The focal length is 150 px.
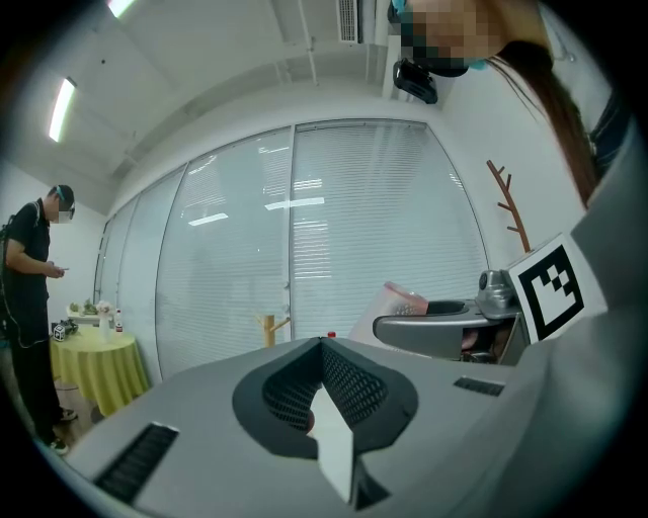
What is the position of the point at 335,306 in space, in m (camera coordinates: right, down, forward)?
(0.052, 0.206, 0.651)

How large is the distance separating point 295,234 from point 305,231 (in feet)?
0.172

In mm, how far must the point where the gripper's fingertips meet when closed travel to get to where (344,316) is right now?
569

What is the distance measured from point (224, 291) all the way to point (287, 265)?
0.377m

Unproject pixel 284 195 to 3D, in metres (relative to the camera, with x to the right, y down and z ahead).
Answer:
(-0.217, -0.347, 0.785)

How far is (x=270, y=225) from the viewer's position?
755mm

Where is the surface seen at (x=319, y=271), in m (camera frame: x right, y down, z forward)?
(-0.020, 0.057, 0.690)

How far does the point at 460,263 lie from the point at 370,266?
482mm

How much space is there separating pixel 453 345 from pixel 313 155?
1053mm

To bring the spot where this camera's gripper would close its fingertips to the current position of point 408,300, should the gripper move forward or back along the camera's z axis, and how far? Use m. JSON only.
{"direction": "forward", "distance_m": 0.024}

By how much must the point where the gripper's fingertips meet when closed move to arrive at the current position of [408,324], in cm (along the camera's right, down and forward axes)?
(5.9, -0.1, -0.2)

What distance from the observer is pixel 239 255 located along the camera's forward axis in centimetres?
73.8

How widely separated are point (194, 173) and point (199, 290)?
0.991 meters

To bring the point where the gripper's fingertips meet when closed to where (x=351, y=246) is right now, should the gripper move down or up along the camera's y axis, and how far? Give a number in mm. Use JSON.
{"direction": "up", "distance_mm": 113}

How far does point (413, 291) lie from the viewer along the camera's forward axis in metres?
0.621

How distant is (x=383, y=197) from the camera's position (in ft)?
2.411

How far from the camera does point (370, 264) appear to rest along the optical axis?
2.207ft

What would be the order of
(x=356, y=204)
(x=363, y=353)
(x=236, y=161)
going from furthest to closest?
(x=236, y=161) > (x=356, y=204) > (x=363, y=353)

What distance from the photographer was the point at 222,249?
75.7 centimetres

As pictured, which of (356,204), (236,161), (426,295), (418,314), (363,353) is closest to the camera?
(363,353)

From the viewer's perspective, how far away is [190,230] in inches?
32.21

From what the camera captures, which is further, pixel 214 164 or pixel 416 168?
pixel 214 164

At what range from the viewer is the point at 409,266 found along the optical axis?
2.131ft

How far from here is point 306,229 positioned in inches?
29.12

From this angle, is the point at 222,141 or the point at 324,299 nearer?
the point at 324,299

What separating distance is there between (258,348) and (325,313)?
1.194ft

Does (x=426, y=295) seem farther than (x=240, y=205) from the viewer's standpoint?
No
